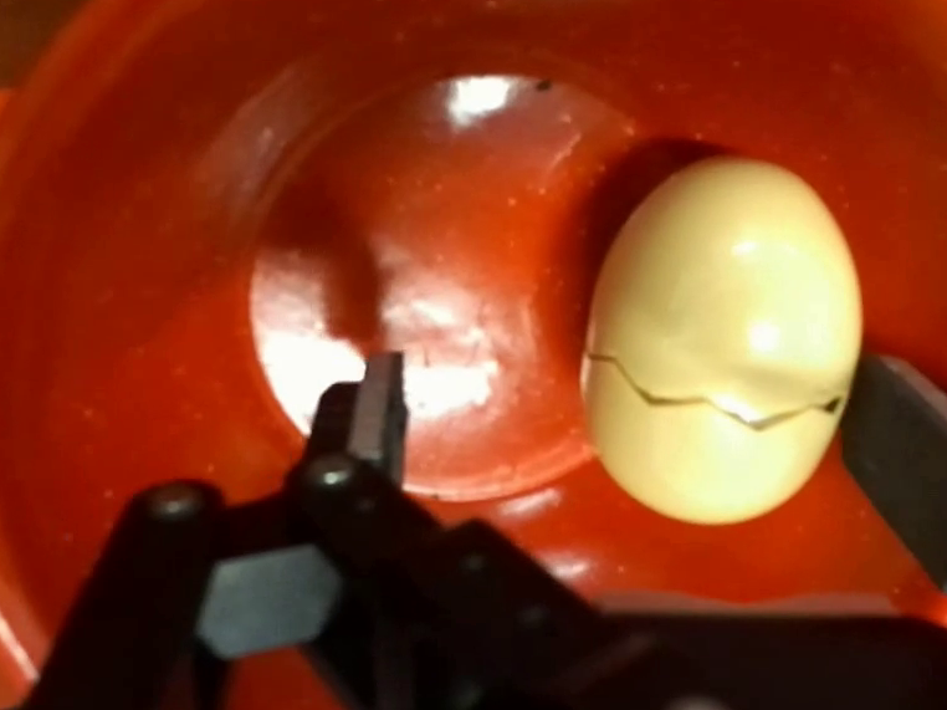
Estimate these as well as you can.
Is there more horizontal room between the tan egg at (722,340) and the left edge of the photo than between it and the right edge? Yes.
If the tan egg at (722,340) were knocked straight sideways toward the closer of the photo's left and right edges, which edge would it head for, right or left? Right.
